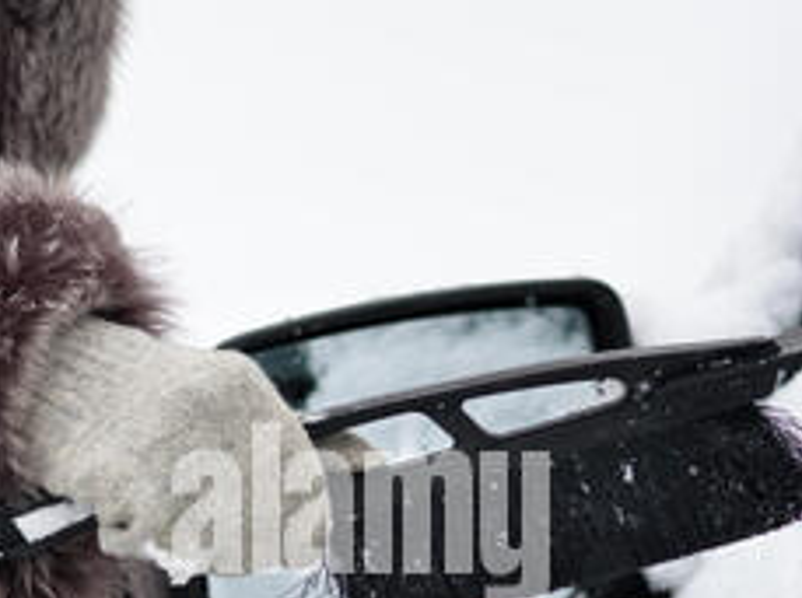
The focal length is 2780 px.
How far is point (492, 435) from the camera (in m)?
1.07
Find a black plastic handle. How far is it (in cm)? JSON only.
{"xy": [443, 403], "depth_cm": 105.2}
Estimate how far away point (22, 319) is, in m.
1.03
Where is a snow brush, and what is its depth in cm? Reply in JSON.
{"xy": [600, 487], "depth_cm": 108.6}
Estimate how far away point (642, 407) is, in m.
1.06
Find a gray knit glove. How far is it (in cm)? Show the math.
Location: (173, 452)
Opposite edges: (29, 372), (323, 540)
Span in pixels = √((323 − 29)² + (540 − 372)²) = 339 px
True span ≈ 12.0 cm
Distance = focal length × true span ÷ span in pixels = 2780 × 12.0 ÷ 339 = 98.4 cm
